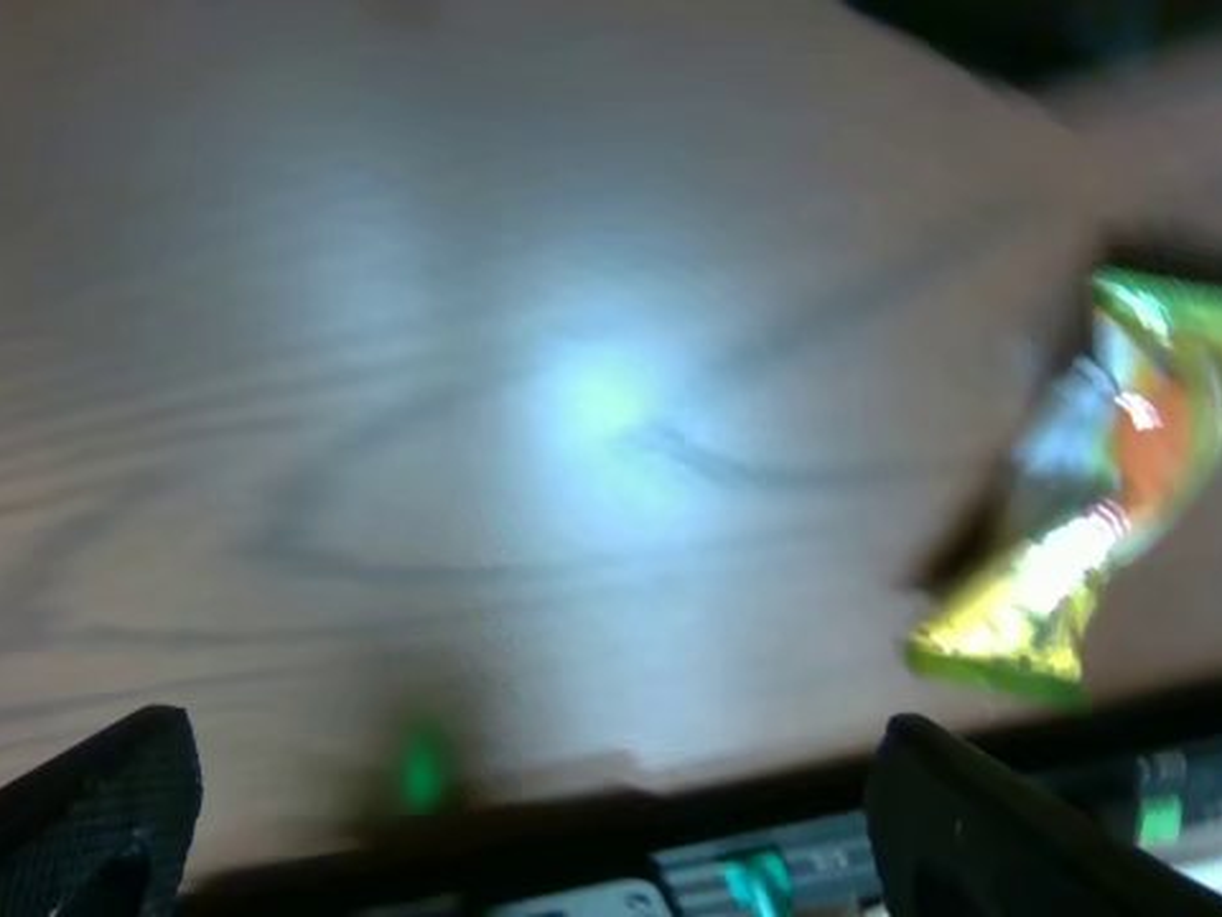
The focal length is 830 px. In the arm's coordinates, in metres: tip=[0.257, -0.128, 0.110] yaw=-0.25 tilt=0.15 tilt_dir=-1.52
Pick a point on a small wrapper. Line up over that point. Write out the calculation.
Small wrapper: pixel (1210, 352)
Spot straight below the gripper: (503, 309)
Gap right in the picture ≈ 0.172 m
Gap up in the picture ≈ -0.008 m
Picture right, in the arm's axes = (cos(yaw), sin(yaw)) = (cos(-0.25), sin(-0.25)) = (0.969, -0.247)
Picture up, in the arm's axes = (-sin(yaw), cos(yaw)) = (0.247, 0.969)
Move = gap right * picture right + gap up * picture up = 0.172 * (0.969, -0.247) + (-0.008) * (0.247, 0.969) = (0.165, -0.050) m
New position = tip + move = (0.257, -0.128) + (0.165, -0.050) = (0.422, -0.178) m
Distance to move = sqrt(0.165^2 + (-0.050)^2) = 0.172 m
Lined up before moving (within 0.02 m)? 0.172 >= 0.02, so no
